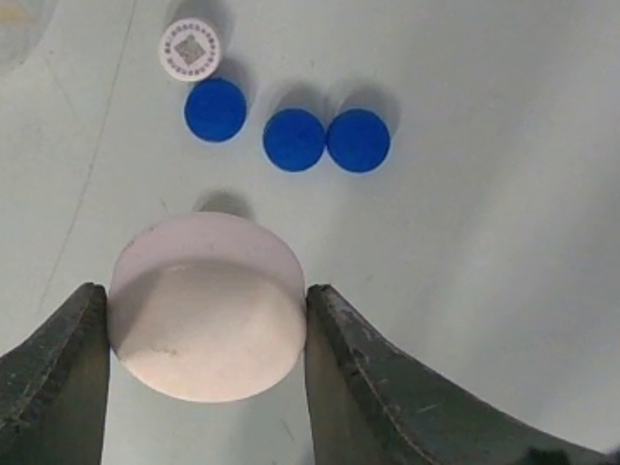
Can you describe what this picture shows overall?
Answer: A dark two-fingered gripper holds a pale, rounded object above a light grey surface. Several small round pieces lie on the surface beyond it, most of them blue and one whitish with a printed pattern. Soft shadows fall beside the pieces.
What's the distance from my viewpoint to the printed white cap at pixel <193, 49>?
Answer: 34.0 cm
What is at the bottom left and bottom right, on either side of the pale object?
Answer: Dark gripper fingers
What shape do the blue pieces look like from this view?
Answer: They look circular from this view.
